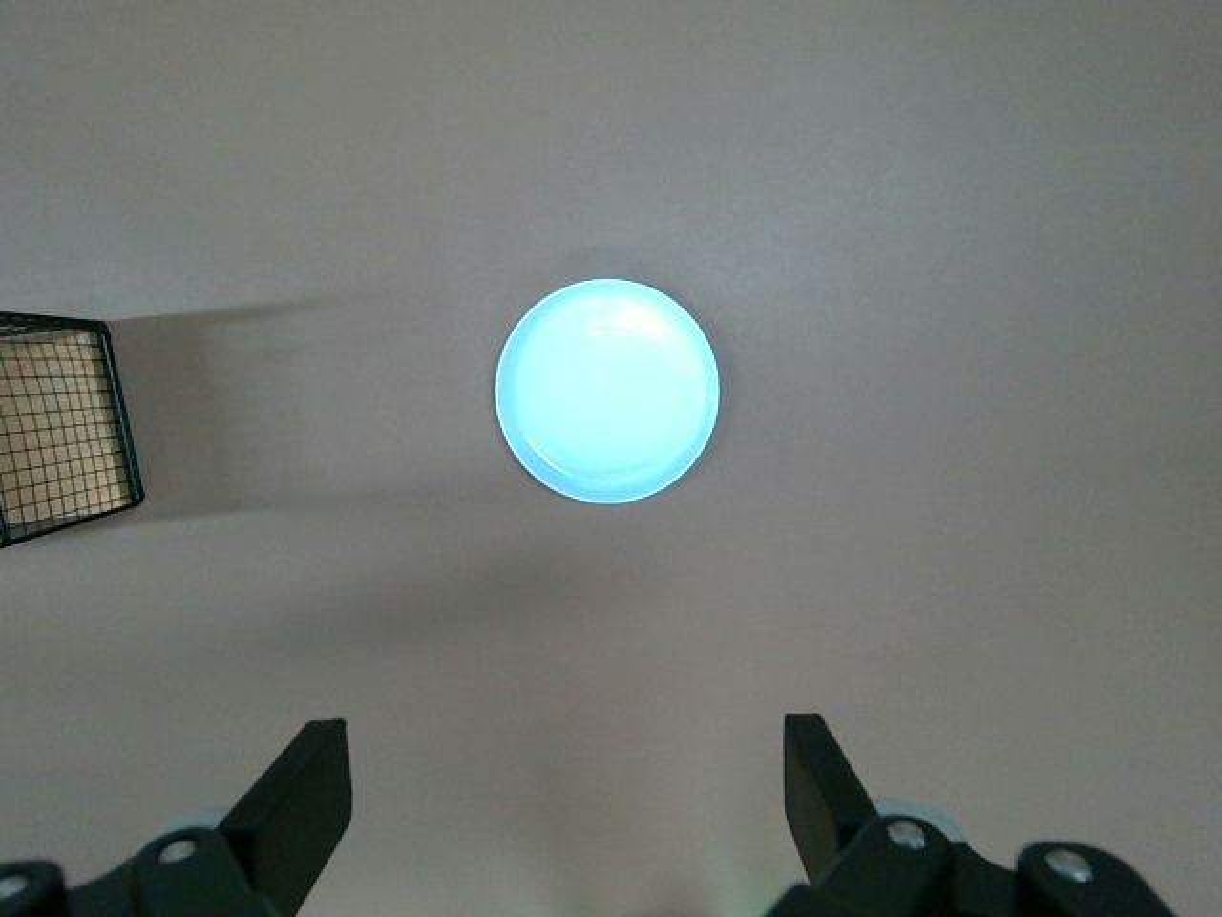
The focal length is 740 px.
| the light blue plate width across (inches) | 7.3 |
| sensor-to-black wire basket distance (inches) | 22.7 |
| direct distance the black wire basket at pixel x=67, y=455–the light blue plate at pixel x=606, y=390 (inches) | 16.9 |
